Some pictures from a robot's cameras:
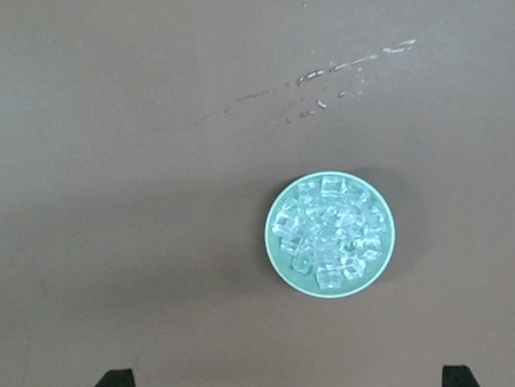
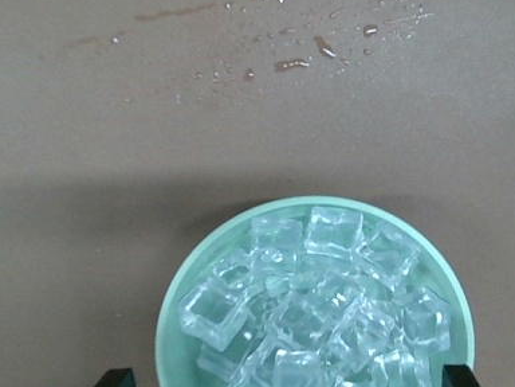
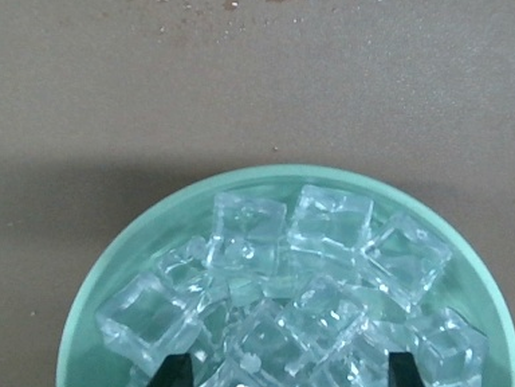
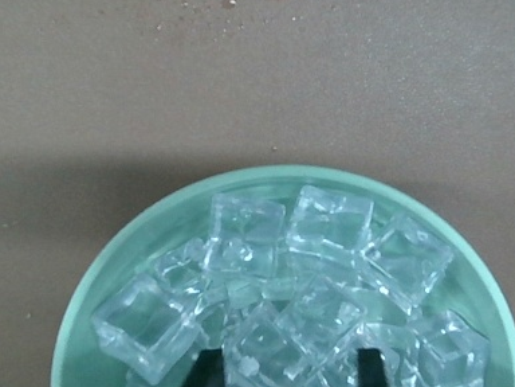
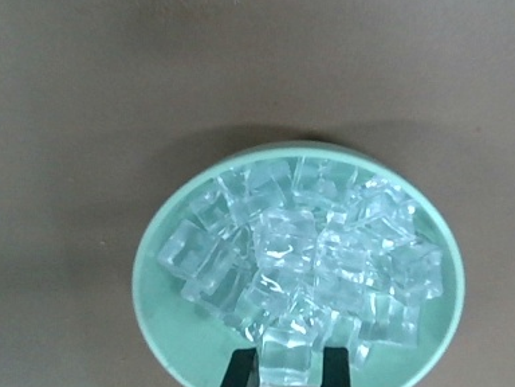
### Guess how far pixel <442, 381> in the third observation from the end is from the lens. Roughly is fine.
That's 6 inches.

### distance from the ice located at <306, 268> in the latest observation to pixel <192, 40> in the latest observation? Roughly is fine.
Estimated: 4 inches.

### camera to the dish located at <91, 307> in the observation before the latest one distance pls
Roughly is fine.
6 inches.

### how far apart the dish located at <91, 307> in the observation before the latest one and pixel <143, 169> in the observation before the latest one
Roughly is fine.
I'd say 2 inches.

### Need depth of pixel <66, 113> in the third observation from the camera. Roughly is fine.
Looks like 8 inches.

